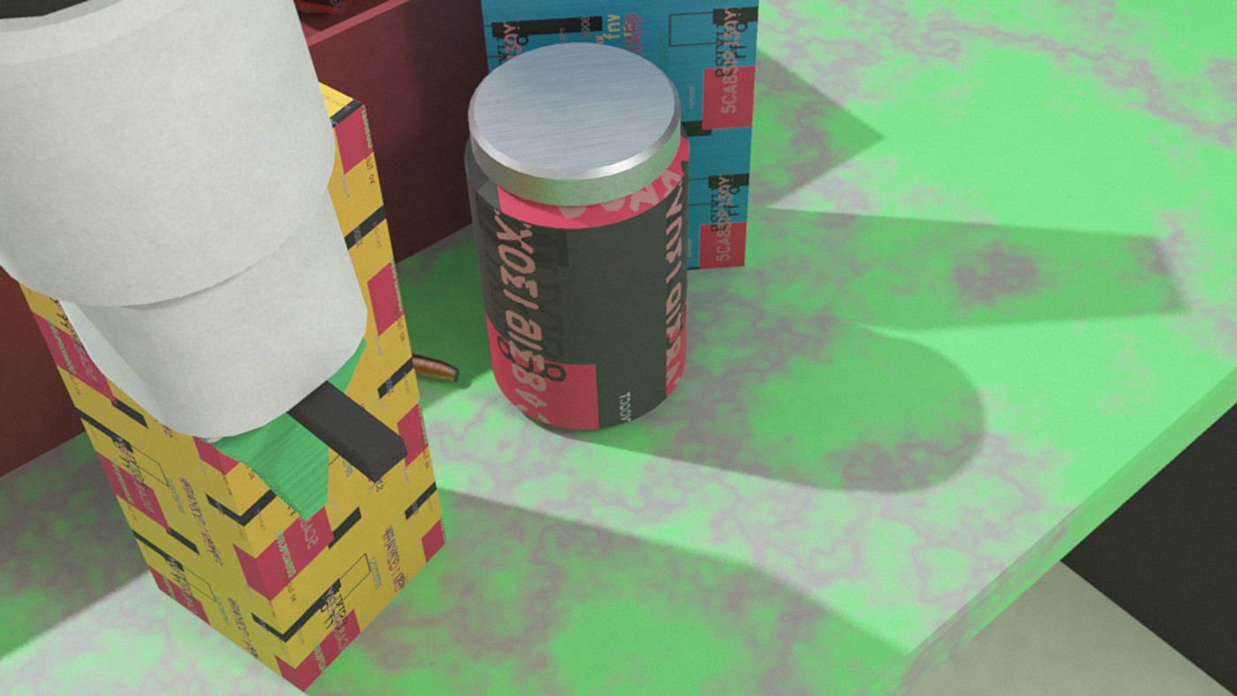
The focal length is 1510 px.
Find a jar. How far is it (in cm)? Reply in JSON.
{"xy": [580, 231], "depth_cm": 48.5}
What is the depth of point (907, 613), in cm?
51.2
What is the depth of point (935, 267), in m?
0.62
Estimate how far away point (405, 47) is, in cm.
56.2
